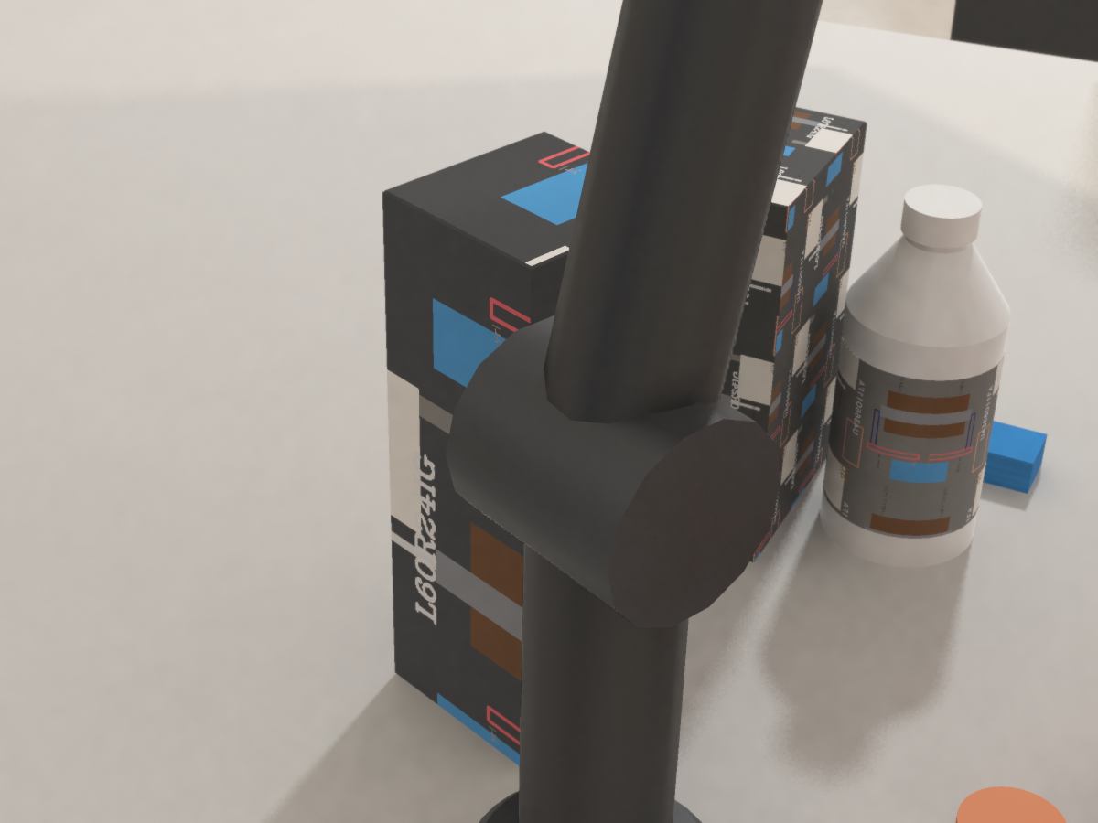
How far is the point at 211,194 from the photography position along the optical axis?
1.093 m

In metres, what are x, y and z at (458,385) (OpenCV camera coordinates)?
(-0.030, -0.009, 0.643)

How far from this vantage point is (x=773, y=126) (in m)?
0.482

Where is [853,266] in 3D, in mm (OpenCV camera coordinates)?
(163, -78, 1037)

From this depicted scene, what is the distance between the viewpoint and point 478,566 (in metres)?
0.674

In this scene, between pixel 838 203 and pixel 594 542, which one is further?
pixel 838 203

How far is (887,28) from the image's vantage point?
9.896ft

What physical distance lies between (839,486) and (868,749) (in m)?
0.134

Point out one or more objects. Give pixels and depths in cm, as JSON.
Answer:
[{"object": "block", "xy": [1014, 456], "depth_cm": 85.4}]

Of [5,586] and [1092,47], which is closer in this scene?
[5,586]

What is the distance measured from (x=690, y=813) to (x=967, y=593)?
0.690 ft

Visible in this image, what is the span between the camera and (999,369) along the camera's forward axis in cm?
77.8

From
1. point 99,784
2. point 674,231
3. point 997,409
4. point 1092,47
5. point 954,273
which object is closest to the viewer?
point 674,231

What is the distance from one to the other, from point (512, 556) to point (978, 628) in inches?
8.83

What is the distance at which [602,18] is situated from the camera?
1338 mm

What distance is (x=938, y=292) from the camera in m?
0.753

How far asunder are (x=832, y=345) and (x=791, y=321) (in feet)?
0.246

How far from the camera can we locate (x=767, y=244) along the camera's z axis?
2.405 feet
